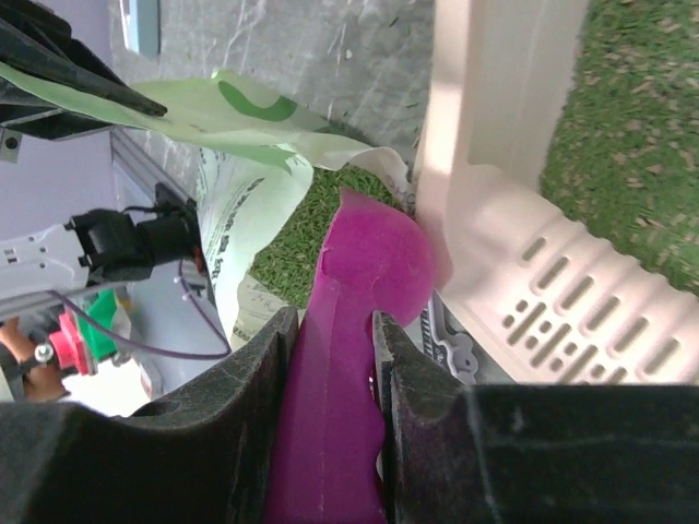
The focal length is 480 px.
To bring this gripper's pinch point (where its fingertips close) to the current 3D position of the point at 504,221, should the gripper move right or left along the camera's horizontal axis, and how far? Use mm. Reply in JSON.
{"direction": "right", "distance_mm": 69}

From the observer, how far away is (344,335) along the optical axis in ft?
0.417

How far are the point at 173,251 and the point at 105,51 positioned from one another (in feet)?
1.161

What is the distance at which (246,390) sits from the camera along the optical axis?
8.4cm

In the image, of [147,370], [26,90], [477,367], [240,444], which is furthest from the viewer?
[147,370]

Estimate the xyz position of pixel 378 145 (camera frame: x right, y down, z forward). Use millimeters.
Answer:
(22, -89, 362)

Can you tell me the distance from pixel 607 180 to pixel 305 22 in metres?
0.270

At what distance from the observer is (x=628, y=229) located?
0.788ft

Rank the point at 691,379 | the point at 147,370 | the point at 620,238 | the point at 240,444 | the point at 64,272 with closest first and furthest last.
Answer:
the point at 240,444
the point at 691,379
the point at 620,238
the point at 64,272
the point at 147,370

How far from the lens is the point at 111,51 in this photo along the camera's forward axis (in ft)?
2.356

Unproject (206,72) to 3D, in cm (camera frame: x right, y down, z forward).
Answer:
(-15.7, -20.9, 52.2)

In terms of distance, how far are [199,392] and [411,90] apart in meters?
0.288

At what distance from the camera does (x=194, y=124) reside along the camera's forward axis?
225mm

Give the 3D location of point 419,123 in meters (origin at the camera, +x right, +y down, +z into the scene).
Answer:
(0.049, -0.096, 0.328)

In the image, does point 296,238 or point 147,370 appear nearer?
point 296,238

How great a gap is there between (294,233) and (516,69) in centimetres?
13.2

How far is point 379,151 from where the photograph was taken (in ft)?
0.673

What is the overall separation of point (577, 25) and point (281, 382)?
226mm

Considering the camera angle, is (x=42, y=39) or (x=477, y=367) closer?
(x=42, y=39)

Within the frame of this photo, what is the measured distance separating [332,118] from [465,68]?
24.3 centimetres

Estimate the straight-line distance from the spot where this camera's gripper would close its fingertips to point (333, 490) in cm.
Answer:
6.7

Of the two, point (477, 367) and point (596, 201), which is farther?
point (477, 367)

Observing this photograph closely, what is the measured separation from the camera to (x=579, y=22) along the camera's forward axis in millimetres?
227

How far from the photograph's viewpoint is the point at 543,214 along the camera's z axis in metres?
0.196

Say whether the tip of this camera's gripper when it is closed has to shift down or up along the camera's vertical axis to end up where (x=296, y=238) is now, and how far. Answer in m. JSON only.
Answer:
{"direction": "up", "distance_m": 0.028}

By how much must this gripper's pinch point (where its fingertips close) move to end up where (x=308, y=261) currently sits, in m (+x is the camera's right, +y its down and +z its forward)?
(-0.015, -0.018, 0.055)

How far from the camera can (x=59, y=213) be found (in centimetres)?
82.0
